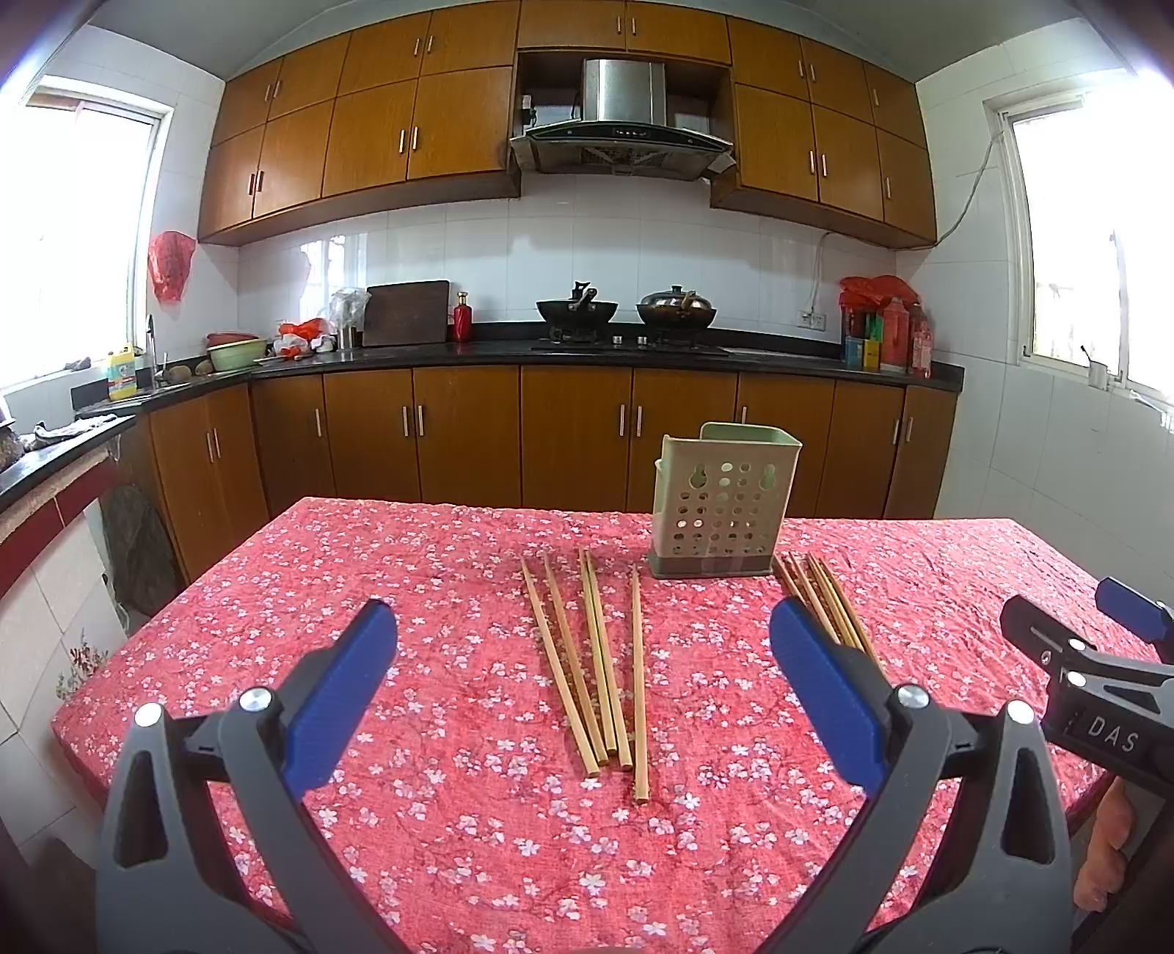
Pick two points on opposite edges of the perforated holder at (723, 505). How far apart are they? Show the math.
True span ≈ 15.3 cm
Edges: (719, 576), (731, 422)
Span in pixels = √((731 − 719)² + (576 − 422)²) = 154 px
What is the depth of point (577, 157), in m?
1.495
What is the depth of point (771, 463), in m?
0.386
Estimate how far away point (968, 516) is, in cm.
145.2
